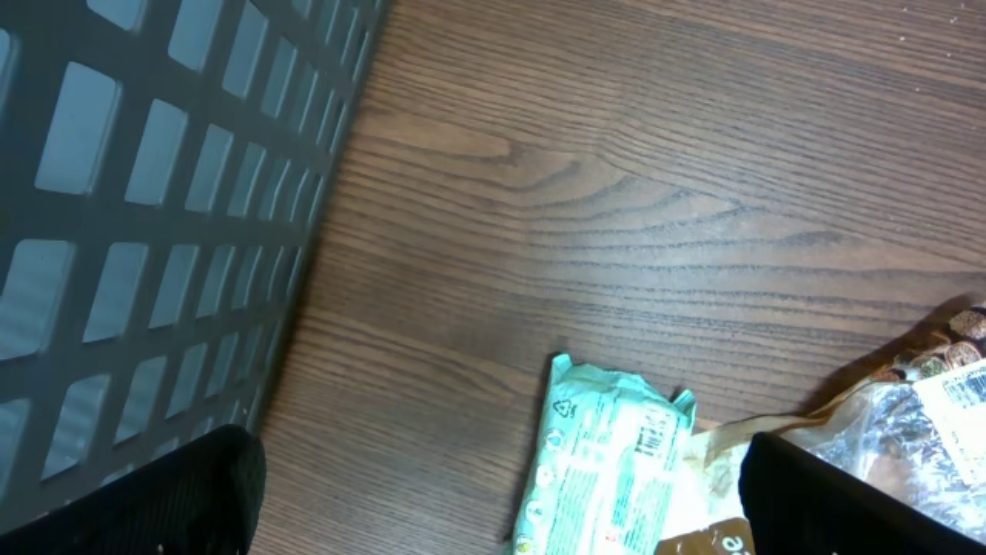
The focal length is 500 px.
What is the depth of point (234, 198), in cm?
17.5
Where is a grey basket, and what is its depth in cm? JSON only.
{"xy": [179, 100], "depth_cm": 13.0}
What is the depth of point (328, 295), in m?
0.290
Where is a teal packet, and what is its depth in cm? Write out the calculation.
Location: (613, 432)
Edge pixels: (536, 453), (671, 486)
Span in pixels = sqrt((671 - 536)^2 + (486 - 453)^2) = 139 px
Physical span ≈ 7.1 cm
Distance = focal length * physical span / span in pixels = 500 * 7.1 / 139 = 25.5 cm
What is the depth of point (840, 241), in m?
0.270
